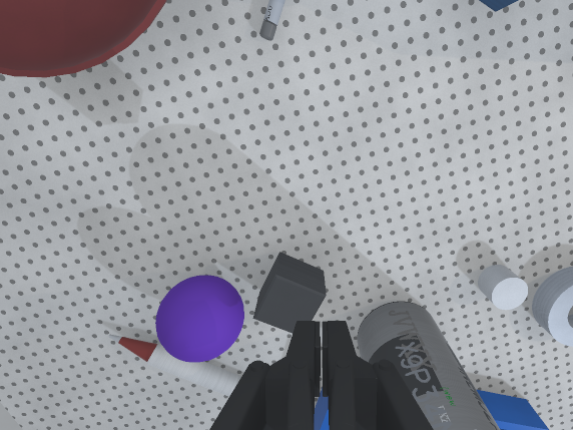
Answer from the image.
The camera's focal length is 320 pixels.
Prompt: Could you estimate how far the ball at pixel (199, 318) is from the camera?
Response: 205 mm.

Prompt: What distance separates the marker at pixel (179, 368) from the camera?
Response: 264 mm.

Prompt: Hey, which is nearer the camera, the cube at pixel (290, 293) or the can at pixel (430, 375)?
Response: The can.

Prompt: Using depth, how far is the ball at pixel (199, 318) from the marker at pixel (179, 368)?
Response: 86 mm.

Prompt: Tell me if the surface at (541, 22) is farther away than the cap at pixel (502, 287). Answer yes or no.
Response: No.

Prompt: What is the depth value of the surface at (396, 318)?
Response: 229 mm.

